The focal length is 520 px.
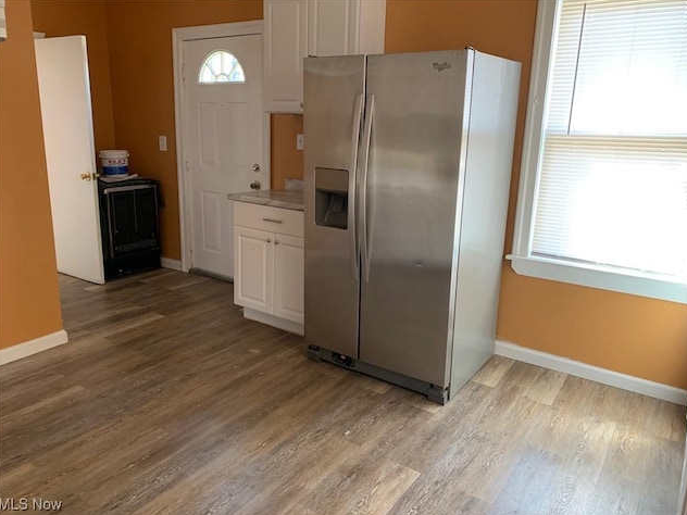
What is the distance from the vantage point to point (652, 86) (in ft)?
8.51

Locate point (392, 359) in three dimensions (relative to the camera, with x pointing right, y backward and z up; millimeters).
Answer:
(269, -2829, -553)

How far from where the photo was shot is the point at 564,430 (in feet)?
8.29

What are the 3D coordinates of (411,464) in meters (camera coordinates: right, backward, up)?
(0.29, -2.25, -0.89)

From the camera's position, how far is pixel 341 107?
8.85ft

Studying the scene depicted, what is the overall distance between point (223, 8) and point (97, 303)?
8.32 feet

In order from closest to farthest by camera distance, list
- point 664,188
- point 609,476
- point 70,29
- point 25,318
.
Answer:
point 609,476 → point 664,188 → point 25,318 → point 70,29

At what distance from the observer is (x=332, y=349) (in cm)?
308

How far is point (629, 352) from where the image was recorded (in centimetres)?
288

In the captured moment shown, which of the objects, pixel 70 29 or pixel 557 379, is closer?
pixel 557 379

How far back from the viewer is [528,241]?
10.1 feet

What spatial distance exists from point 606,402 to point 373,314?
4.36 feet

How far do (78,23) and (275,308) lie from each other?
3.38 m

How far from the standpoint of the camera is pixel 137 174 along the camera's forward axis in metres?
5.06

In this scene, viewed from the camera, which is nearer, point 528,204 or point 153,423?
point 153,423

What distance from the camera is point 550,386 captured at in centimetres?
295

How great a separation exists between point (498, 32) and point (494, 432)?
2.20m

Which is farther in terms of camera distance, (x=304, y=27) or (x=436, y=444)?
(x=304, y=27)

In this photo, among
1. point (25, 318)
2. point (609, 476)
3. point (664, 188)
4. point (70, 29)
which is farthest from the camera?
point (70, 29)

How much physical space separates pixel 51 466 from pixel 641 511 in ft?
7.78

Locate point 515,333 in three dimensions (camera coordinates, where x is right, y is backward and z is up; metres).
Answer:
(1.07, -3.23, -0.47)

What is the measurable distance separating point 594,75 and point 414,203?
1.20 metres

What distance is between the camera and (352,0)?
307 centimetres
